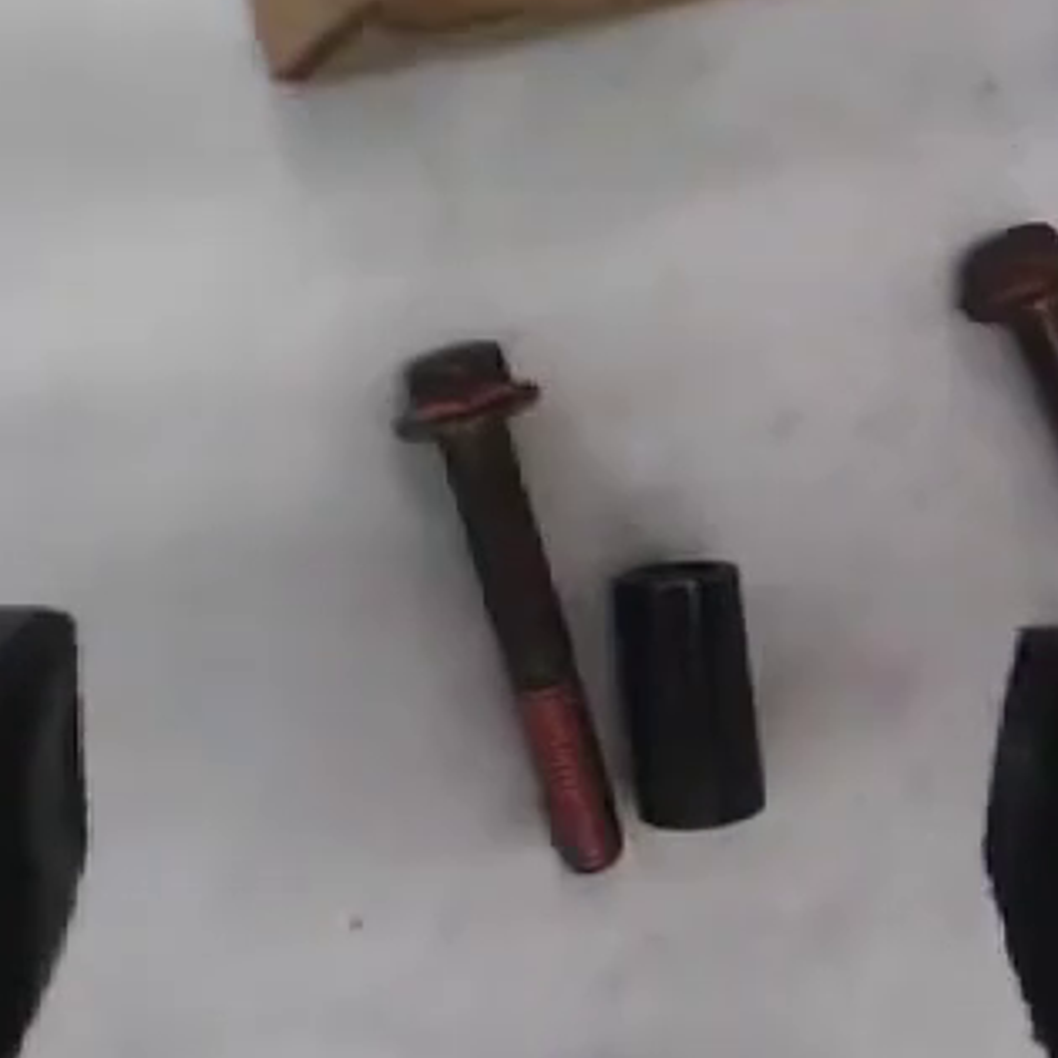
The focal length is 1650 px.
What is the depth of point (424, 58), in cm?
22.4
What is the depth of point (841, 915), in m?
0.242
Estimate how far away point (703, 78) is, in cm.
24.6
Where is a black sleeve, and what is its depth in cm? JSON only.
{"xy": [686, 690], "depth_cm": 22.0}
